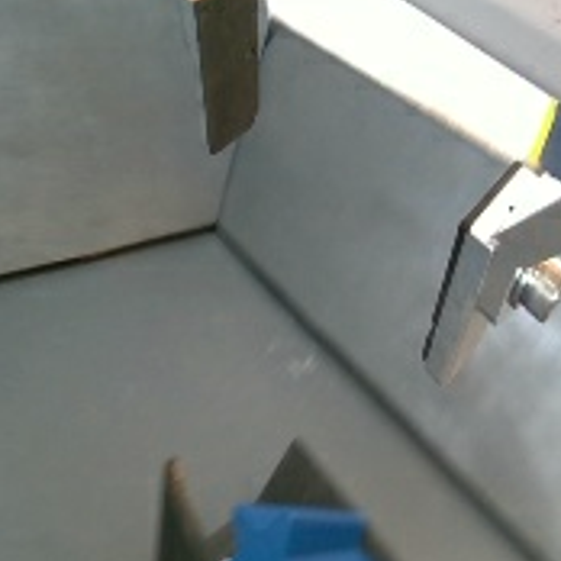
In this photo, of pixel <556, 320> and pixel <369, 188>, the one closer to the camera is pixel <556, 320>.
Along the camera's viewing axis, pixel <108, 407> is 14.1 inches out.
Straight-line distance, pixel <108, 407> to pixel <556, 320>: 13.7 inches.
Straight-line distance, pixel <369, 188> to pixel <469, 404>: 7.4 inches.
